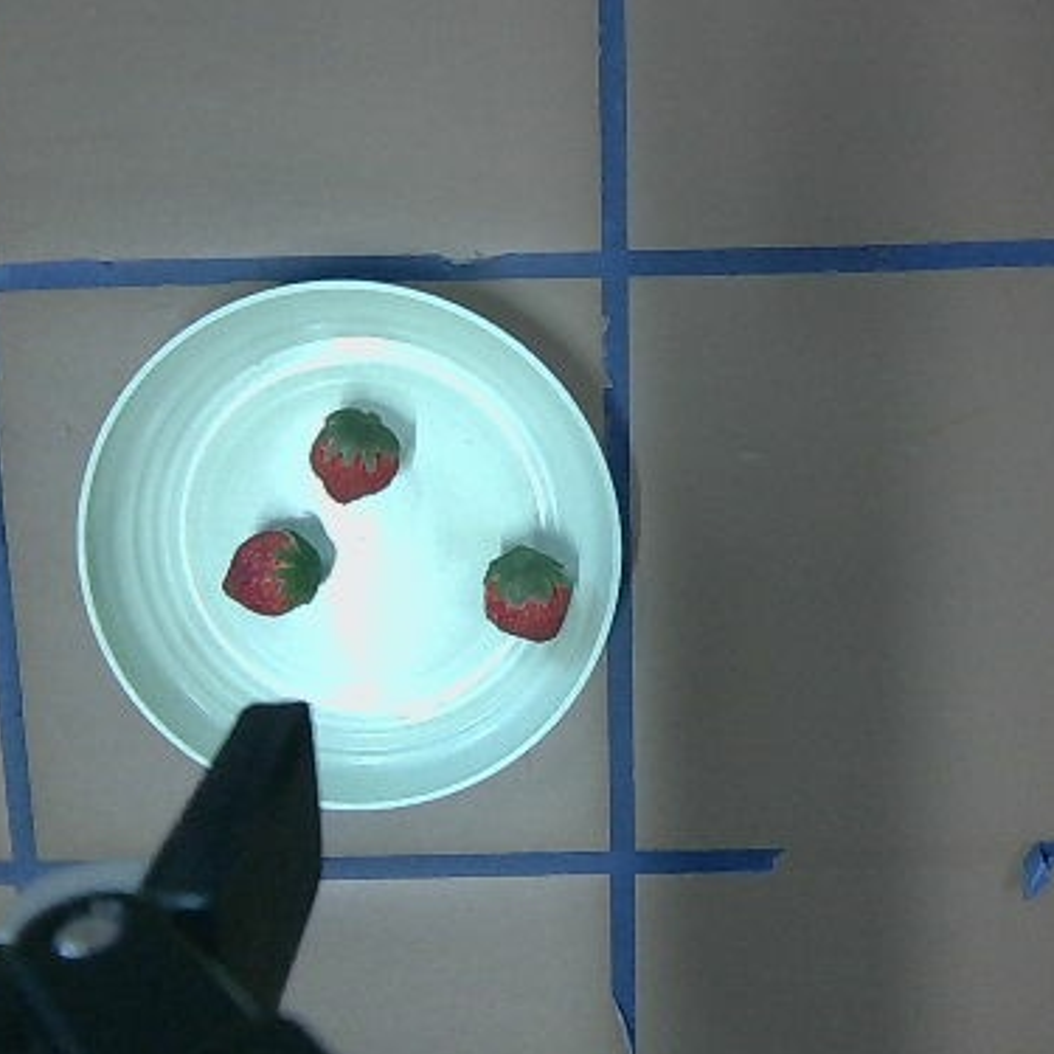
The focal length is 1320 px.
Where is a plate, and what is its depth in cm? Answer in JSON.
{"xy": [394, 720], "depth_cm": 50.8}
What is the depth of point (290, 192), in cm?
48.3
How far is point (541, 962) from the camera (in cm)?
53.4
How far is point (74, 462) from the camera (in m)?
0.500
